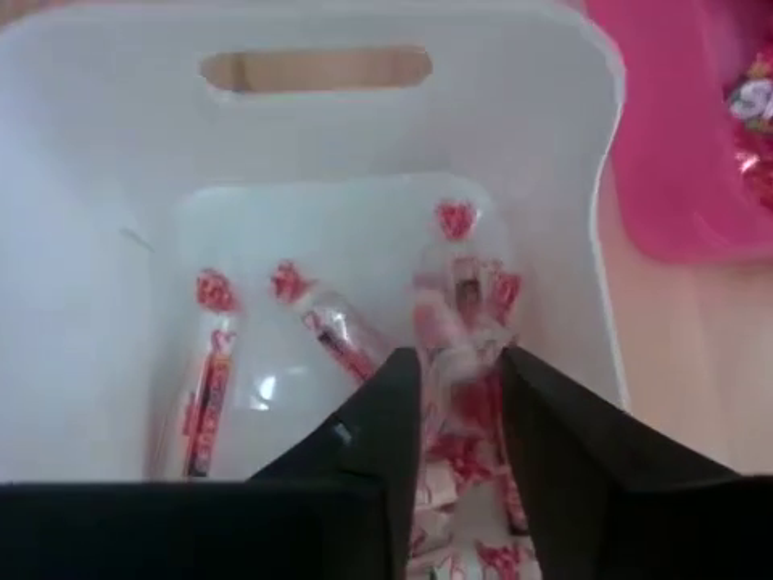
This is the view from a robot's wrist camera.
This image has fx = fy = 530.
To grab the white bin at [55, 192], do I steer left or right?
left

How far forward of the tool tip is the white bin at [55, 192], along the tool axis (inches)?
1.0 in

